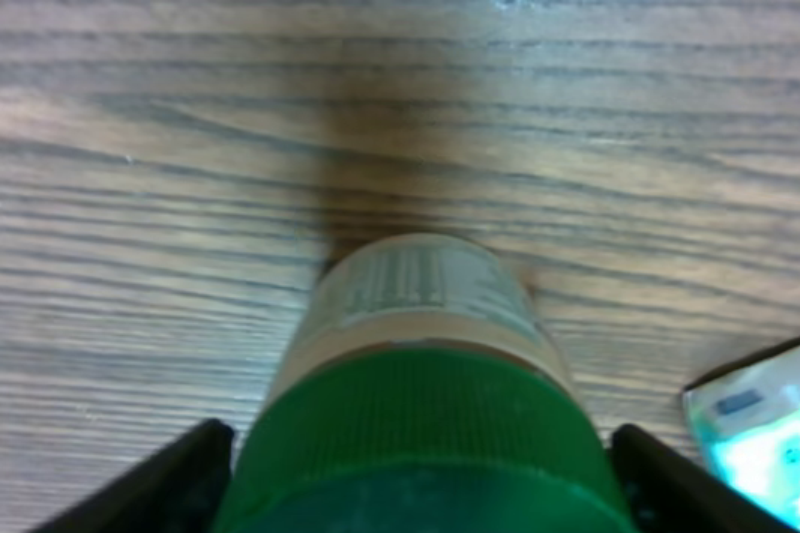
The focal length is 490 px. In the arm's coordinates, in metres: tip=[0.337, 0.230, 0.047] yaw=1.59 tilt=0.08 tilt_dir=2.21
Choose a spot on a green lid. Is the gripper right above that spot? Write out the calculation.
Green lid: at (424, 445)
Spot straight below the gripper: (423, 319)
Error right in the picture ≈ -0.004 m
Error up in the picture ≈ 0.023 m, ignoring height (the point only appears below the landing spot because of the viewpoint)
Picture right, in the arm's axes = (cos(yaw), sin(yaw)) = (cos(1.59), sin(1.59)) = (-0.019, 1.000)
Picture up, in the arm's axes = (-sin(yaw), cos(yaw)) = (-1.000, -0.019)
Move = error right * picture right + error up * picture up = -0.004 * (-0.019, 1.000) + 0.023 * (-1.000, -0.019) = (-0.023, -0.004) m
Target = tip + move = (0.337, 0.230) + (-0.023, -0.004) = (0.314, 0.226) m
Distance to move = sqrt((-0.023)^2 + (-0.004)^2) = 0.023 m
Lined up (within 0.02 m)? 0.023 >= 0.02, so no
